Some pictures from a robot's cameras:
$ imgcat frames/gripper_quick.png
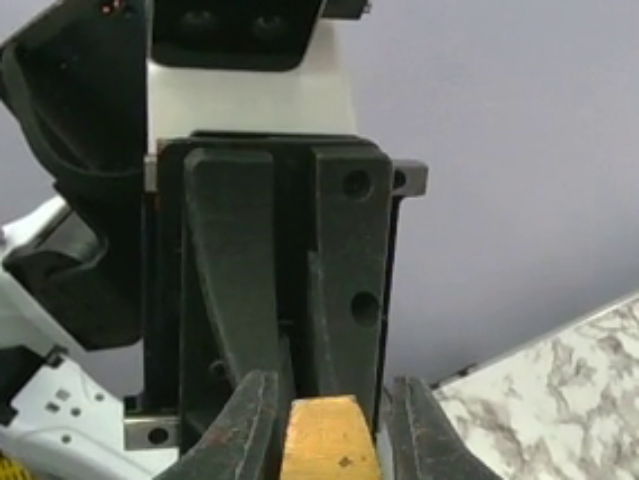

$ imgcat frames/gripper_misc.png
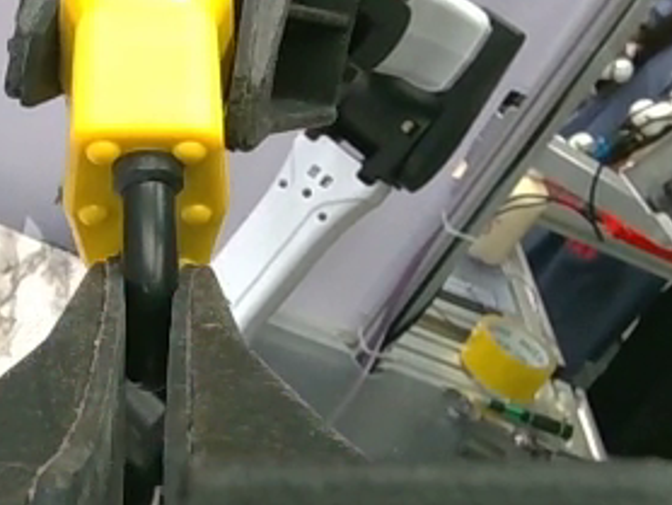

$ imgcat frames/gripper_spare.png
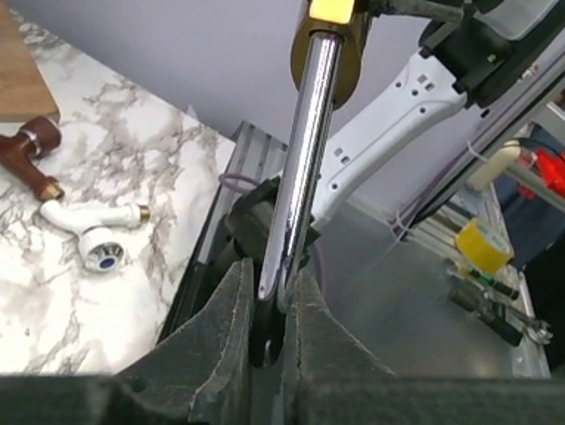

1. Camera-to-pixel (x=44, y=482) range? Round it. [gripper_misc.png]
Measured from the camera, pixel (x=44, y=482) is 3 in away.
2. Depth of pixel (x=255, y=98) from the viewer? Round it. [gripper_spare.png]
Pixel (x=255, y=98) lies at roughly 33 in from the camera.
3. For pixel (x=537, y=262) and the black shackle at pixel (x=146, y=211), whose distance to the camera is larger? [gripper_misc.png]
Depth comparison of pixel (x=537, y=262) and the black shackle at pixel (x=146, y=211): the farther is pixel (x=537, y=262).
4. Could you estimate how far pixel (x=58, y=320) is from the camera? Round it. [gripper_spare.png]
Looking through the camera, pixel (x=58, y=320) is about 21 in away.
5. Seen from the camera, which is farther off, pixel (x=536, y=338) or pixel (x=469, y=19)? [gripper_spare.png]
Comparing how far pixel (x=536, y=338) and pixel (x=469, y=19) are from the camera, the farther is pixel (x=536, y=338).
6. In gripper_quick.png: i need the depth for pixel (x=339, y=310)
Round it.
Pixel (x=339, y=310) sits 9 in from the camera.
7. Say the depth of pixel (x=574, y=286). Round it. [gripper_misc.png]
From where the picture was taken, pixel (x=574, y=286) is about 67 in away.
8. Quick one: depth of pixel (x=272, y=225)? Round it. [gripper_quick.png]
The estimated depth of pixel (x=272, y=225) from the camera is 9 in.
